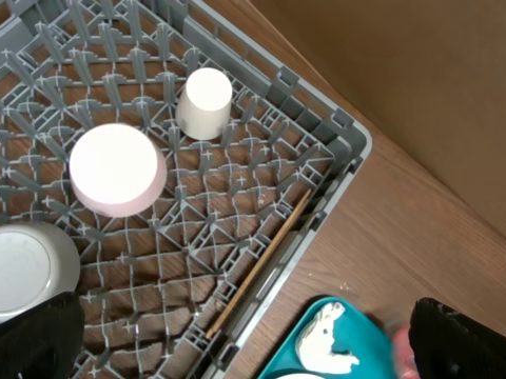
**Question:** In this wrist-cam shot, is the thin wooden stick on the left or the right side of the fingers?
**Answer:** right

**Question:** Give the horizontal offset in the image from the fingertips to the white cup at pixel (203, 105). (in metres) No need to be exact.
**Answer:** left by 0.05

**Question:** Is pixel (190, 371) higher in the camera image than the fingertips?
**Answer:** no

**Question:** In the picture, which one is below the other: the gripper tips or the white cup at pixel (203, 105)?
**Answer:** the gripper tips

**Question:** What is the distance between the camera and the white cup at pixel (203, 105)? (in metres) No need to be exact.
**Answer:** 0.42

